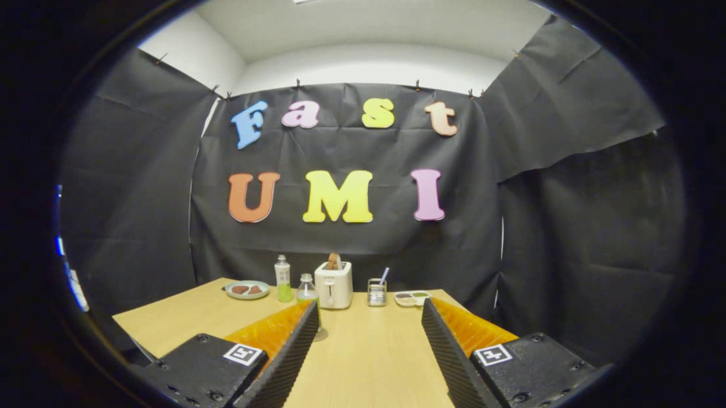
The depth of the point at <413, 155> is 112.2 centimetres.
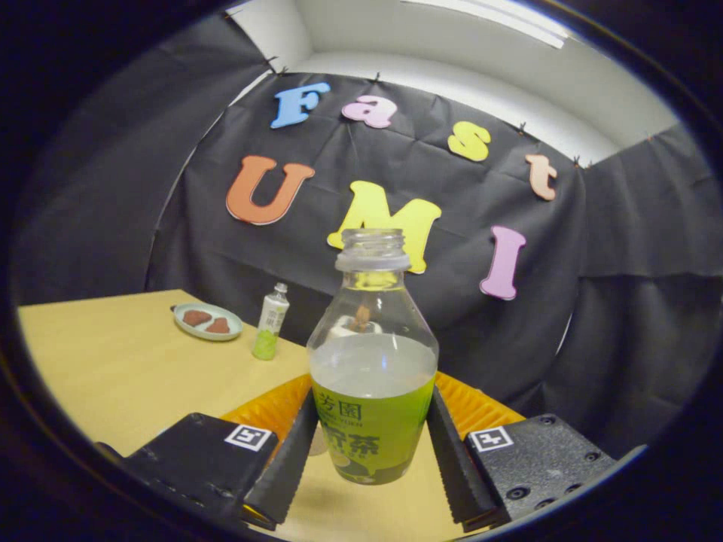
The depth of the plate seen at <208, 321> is 58.5 centimetres.
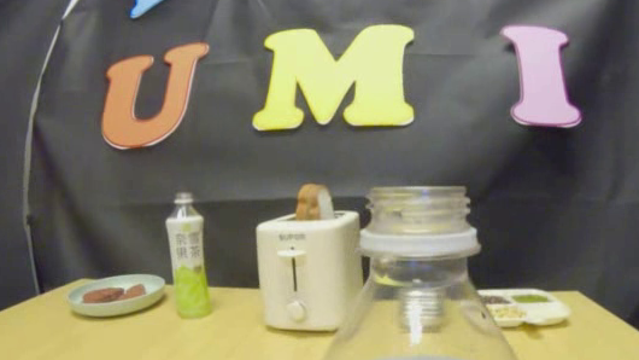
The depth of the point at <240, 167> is 85.4 centimetres.
